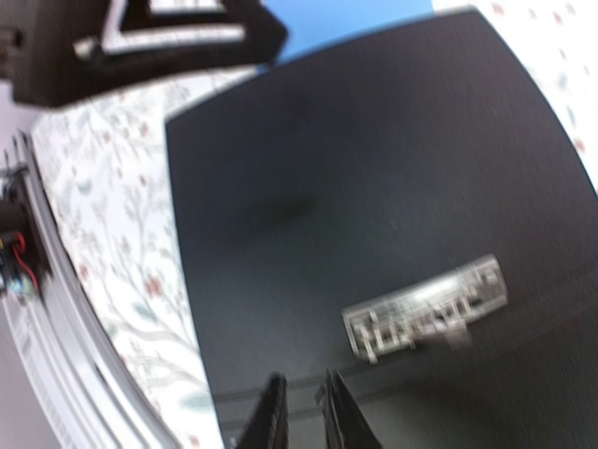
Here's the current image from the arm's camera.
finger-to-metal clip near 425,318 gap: 10.5 cm
